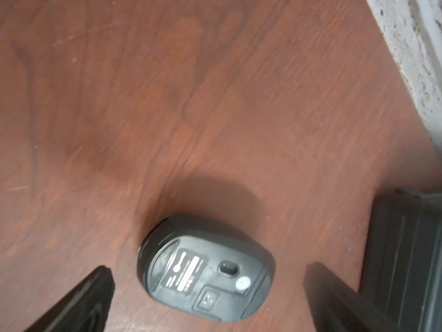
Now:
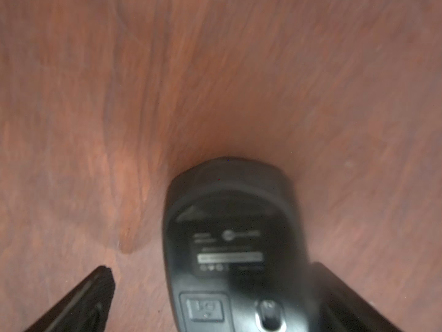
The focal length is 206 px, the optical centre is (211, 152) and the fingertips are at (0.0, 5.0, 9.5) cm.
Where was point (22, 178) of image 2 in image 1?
[69, 187]
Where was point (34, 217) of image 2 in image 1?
[62, 220]
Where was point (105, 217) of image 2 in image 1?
[122, 228]
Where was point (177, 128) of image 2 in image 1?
[192, 178]
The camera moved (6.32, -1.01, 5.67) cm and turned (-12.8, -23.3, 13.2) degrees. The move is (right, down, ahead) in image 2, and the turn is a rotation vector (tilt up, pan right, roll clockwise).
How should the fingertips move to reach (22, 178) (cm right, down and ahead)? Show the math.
Same point in image 1: (69, 187)
Lens distortion: small
Without the rotation = (69, 187) rotated by (12.8, 23.3, -13.2) degrees = (176, 156)
Parallax in x = 176 - 22 = 154 px
Pixels from centre = 176 - 211 = -35 px
Depth = (focal length * move right - pixels from centre * move ahead) / parallax = (206 * 6.32 - (-35) * 5.67) / 154 = (1301.92 - (-198.45)) / 154 = 1500.37 / 154 = 9.7 cm
Right of the camera = (x - centre x) * depth / focal length = (22 - 211) * 9.7 / 206 = -8.9 cm
Down from the camera = (y - centre y) * depth / focal length = (178 - 152) * 9.7 / 206 = 1.2 cm
Offset = (right, down, depth) - fingertips = (-8.9, 1.2, 9.7) - (0.0, 5.0, 9.5) = (-8.9, -3.8, 0.2) cm
Between the fingers? no
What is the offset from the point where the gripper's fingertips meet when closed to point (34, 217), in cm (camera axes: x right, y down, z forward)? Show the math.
Same point in image 1: (62, 220)
Lens distortion: small
Without the rotation = (62, 220) rotated by (12.8, 23.3, -13.2) degrees = (179, 182)
Parallax in x = 179 - 34 = 145 px
Pixels from centre = 179 - 211 = -32 px
Depth = (focal length * move right - pixels from centre * move ahead) / parallax = (206 * 6.32 - (-32) * 5.67) / 145 = (1301.92 - (-181.44)) / 145 = 1483.36 / 145 = 10.2 cm
Right of the camera ~ -8.8 cm
Down from the camera ~ 3.0 cm
Offset = (right, down, depth) - fingertips = (-8.8, 3.0, 10.2) - (0.0, 5.0, 9.5) = (-8.8, -2.0, 0.7) cm
Between the fingers? no
